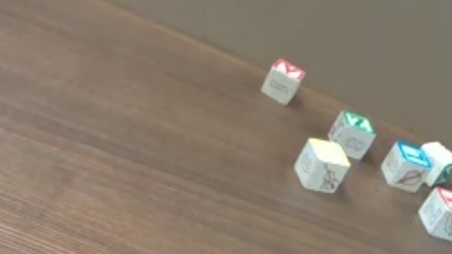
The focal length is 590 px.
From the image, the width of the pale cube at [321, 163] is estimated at 0.036 meters.
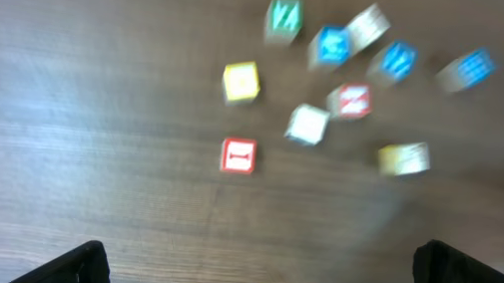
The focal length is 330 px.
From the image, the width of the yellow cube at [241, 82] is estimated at 0.032 meters.
